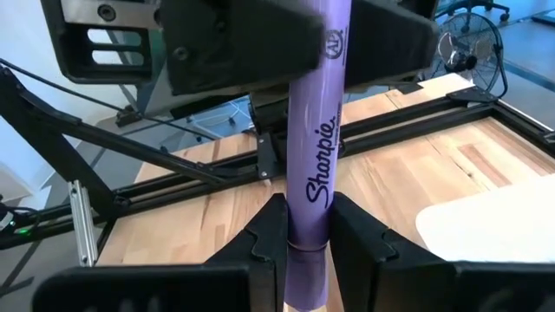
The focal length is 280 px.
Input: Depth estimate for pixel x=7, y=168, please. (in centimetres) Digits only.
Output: 240
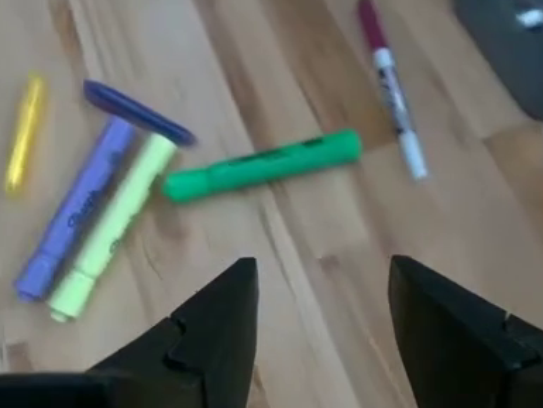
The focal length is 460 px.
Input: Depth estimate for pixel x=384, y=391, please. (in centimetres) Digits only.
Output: 24
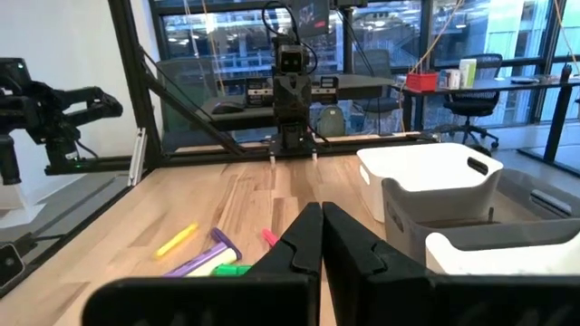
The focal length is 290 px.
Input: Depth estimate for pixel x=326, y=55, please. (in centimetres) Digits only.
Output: 321
